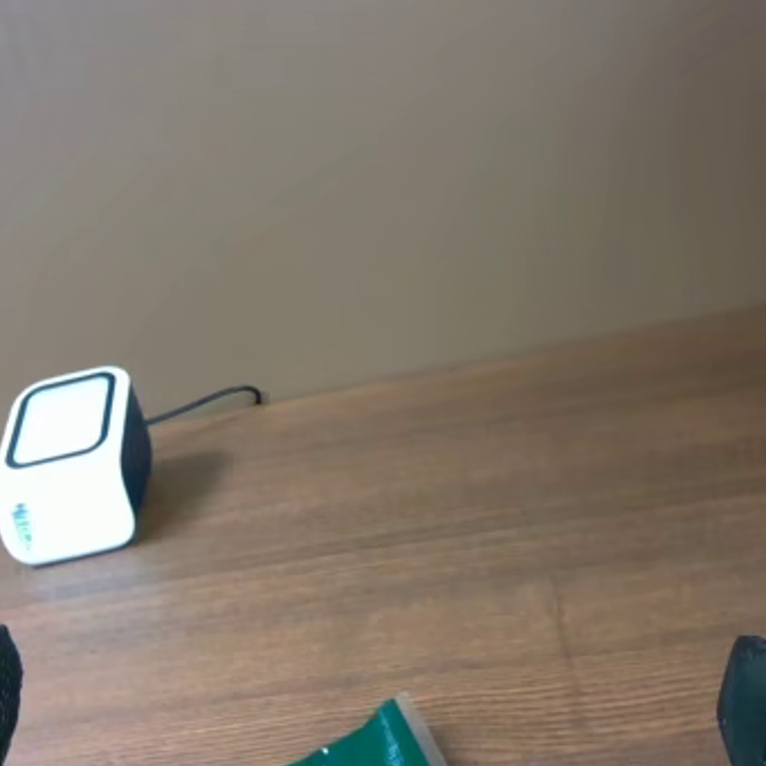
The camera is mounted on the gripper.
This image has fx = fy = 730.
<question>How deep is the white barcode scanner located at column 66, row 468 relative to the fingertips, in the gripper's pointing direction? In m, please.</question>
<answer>approx. 0.330 m</answer>
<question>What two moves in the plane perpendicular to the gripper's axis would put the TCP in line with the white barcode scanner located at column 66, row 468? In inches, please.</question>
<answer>left: 7.7 in and down: 6.3 in</answer>
